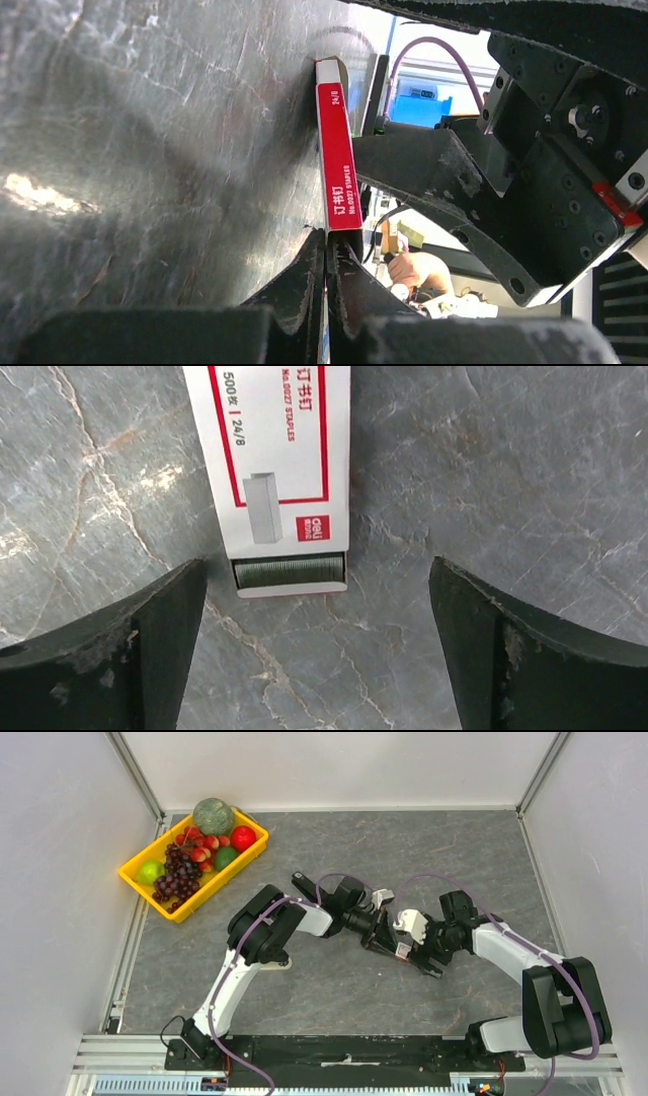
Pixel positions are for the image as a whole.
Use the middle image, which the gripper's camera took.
Input: left/right distance from the fingertips to the small white-and-red staple box at pixel (270, 441)
Output: left: 0.011m
